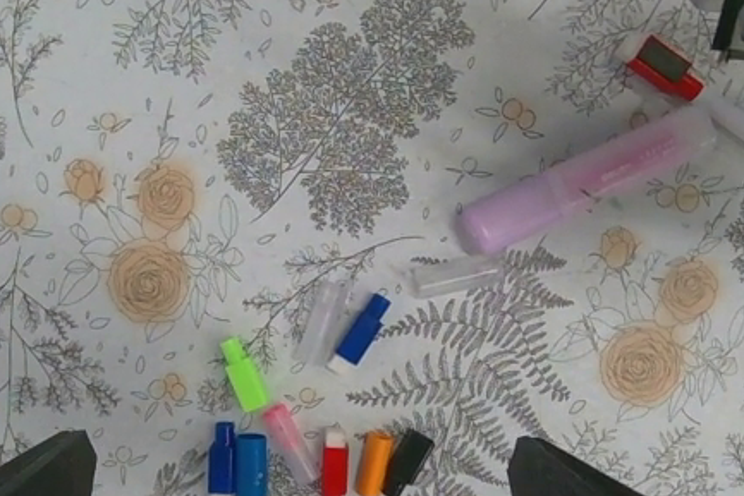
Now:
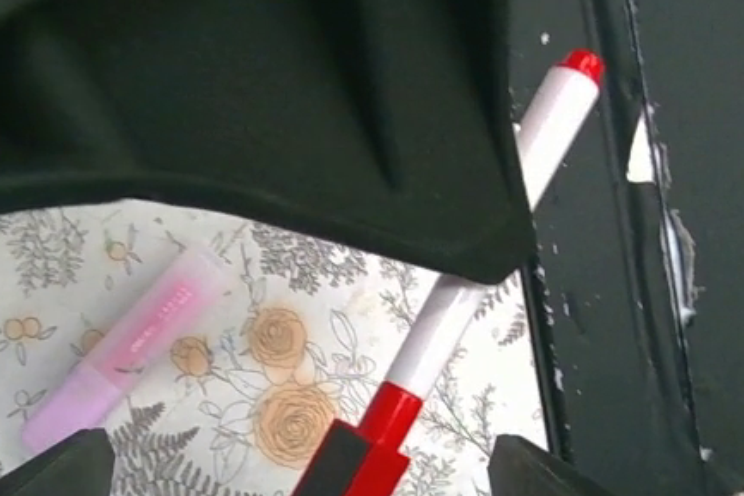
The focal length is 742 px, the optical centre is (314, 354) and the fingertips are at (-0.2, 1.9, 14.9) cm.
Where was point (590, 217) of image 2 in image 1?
out of view
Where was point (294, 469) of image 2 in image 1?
[611, 396]
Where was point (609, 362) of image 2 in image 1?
out of view
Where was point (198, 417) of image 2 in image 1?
[579, 296]
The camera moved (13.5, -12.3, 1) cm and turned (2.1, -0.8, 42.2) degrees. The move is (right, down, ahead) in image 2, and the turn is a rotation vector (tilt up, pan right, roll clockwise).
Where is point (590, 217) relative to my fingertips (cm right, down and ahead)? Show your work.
In image 1: out of view, so can't triangulate
Depth ≈ 33.7 cm
Right of the camera = (x − centre x) × depth ÷ focal length = (590 − 314) × 33.7 ÷ 742 = 12.5 cm
Down from the camera = (y − centre y) × depth ÷ focal length = (217 − 354) × 33.7 ÷ 742 = -6.2 cm
Offset = (right, down, depth) − fingertips = (12.5, -6.2, 33.7) − (-0.2, 1.9, 14.9) = (12.7, -8.1, 18.8) cm
Between the fingers? no
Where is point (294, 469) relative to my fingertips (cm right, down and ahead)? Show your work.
In image 1: (611, 396)
Lens distortion: small
With the camera's turn undone = (611, 396) rotated by (-2.1, 0.8, -42.2) degrees = (582, 206)
Shift in x = 582 − 294 = 288 px
Pixels from centre = 582 − 314 = 268 px
Depth = (focal length × move right − pixels from centre × move ahead) ÷ shift = (742 × 13.5 − 268 × 1) ÷ 288 = (10017 − 268) ÷ 288 = 9749 ÷ 288 = 33.9 cm
Right of the camera = (x − centre x) × depth ÷ focal length = (294 − 314) × 33.9 ÷ 742 = -0.9 cm
Down from the camera = (y − centre y) × depth ÷ focal length = (469 − 354) × 33.9 ÷ 742 = 5.3 cm
Offset = (right, down, depth) − fingertips = (-0.9, 5.3, 33.9) − (-0.2, 1.9, 14.9) = (-0.7, 3.4, 19.0) cm
Between the fingers? no
